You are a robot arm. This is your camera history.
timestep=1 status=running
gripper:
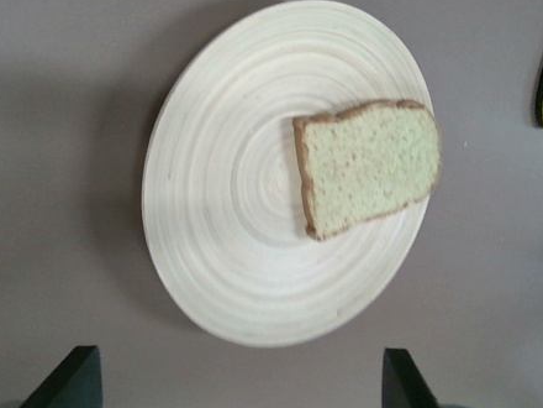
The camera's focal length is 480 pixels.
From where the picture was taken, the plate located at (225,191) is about 40.9 cm away.
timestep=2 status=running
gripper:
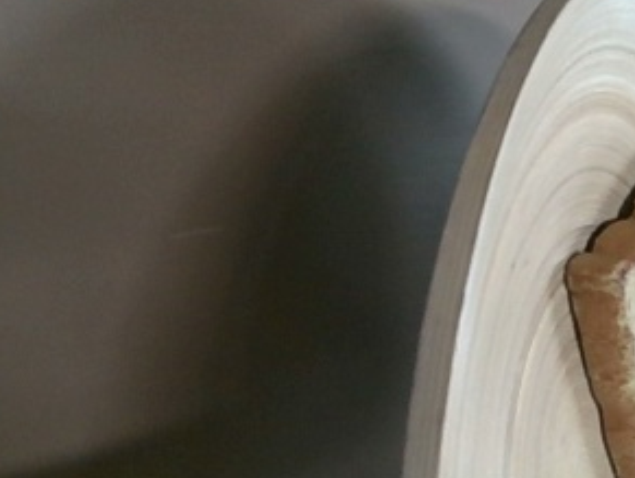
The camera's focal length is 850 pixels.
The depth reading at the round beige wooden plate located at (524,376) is 21.3 cm.
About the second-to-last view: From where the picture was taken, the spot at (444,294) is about 64.7 cm away.
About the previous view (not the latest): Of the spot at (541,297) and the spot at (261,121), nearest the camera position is the spot at (261,121).
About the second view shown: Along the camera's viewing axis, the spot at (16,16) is 17.7 cm out.
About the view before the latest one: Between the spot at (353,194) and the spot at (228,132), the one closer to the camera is the spot at (228,132).
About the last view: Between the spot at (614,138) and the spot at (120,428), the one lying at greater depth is the spot at (614,138).
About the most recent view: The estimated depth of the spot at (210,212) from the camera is 22.0 cm.
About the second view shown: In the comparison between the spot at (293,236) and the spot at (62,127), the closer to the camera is the spot at (62,127).
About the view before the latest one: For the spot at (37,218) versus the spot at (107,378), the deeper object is the spot at (107,378).
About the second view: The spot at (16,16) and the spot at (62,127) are 2.3 cm apart.
